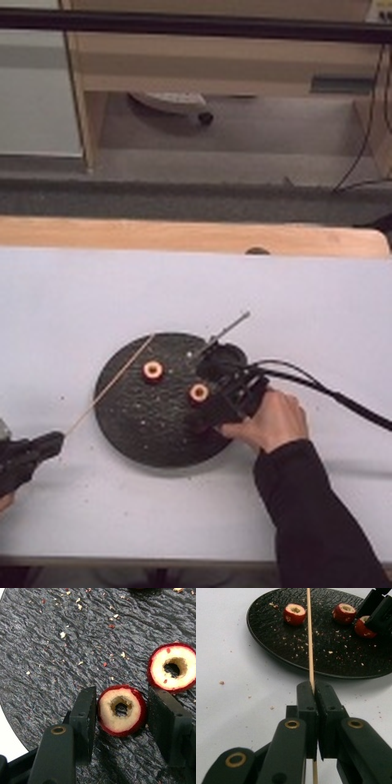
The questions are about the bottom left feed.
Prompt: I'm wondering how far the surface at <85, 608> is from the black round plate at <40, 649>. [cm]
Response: Around 4.7 centimeters.

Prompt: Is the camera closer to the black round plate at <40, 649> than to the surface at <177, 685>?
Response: Nope.

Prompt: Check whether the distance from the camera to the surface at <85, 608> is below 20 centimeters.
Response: Yep.

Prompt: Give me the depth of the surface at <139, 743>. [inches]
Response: Looks like 4.3 inches.

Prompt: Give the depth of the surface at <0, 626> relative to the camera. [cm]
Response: Around 14.0 centimeters.

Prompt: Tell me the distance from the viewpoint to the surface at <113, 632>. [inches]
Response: About 5.0 inches.

